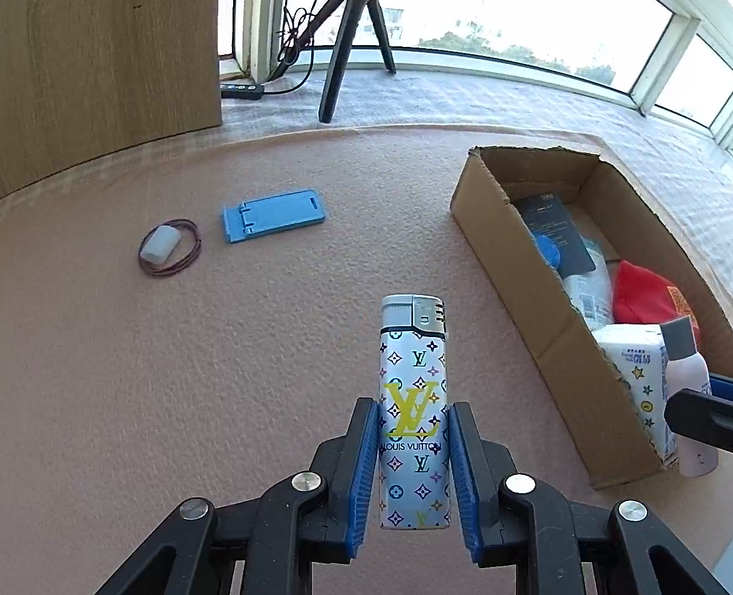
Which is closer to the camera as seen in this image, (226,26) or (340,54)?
(340,54)

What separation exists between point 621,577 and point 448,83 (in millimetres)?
588

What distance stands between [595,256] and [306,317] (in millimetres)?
227

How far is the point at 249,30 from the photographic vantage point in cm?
36.6

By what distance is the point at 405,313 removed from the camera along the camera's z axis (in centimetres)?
13.1

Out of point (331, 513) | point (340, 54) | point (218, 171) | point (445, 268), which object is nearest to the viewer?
point (331, 513)

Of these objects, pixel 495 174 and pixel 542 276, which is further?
pixel 495 174

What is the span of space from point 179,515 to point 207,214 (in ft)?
0.828

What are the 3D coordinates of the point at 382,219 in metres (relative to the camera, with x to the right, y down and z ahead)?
(0.012, -0.062, 0.293)

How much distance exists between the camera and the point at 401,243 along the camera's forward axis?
0.920 feet

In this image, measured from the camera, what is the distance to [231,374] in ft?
0.678

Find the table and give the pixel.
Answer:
(106, 384)

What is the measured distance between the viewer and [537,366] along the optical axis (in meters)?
0.232

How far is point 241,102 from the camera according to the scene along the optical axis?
38.8 cm

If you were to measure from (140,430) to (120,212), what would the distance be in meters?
0.191

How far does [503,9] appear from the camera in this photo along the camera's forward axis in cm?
47.4

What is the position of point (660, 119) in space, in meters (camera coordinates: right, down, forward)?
(0.797, -0.518, 0.723)

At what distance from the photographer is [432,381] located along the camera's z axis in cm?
11.7
